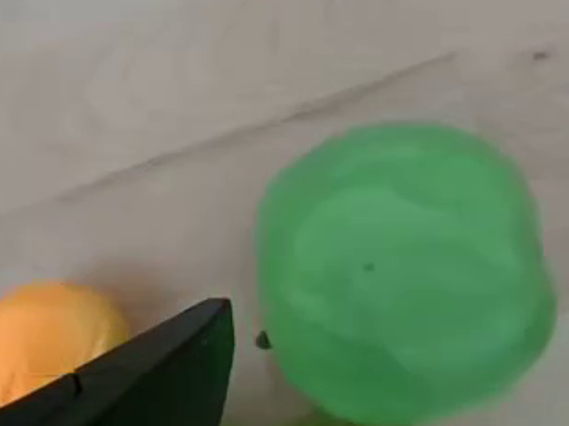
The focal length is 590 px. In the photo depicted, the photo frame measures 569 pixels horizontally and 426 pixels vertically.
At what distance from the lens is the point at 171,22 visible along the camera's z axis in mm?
207

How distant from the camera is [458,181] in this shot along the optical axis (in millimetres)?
131

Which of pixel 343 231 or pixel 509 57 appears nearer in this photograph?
pixel 343 231

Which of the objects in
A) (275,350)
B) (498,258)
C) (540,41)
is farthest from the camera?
(540,41)

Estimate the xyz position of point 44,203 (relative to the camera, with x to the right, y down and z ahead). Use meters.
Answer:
(-0.081, -0.003, 0.212)

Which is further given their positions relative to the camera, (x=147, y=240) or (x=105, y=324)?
(x=147, y=240)

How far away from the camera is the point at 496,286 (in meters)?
0.129

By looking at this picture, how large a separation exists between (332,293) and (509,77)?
0.360 feet

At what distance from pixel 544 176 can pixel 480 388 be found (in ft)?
0.295

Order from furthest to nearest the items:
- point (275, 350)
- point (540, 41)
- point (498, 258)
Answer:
1. point (540, 41)
2. point (275, 350)
3. point (498, 258)

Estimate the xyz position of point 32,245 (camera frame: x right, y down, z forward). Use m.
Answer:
(-0.085, 0.011, 0.213)

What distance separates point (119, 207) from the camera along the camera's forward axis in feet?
0.687

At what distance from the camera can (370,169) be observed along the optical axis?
0.449ft

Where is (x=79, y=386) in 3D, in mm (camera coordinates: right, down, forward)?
(-24, 21, 75)

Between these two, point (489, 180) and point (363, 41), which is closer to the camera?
point (489, 180)

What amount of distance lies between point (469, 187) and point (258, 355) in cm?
10.4

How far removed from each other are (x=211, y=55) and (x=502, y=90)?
0.100m

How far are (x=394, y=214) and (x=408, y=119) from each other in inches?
3.08

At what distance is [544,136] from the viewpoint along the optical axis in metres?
0.193

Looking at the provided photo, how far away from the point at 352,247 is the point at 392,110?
0.272 ft

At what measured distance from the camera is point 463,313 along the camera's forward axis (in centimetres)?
12.7

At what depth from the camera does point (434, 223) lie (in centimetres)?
12.7

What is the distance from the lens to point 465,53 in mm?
196
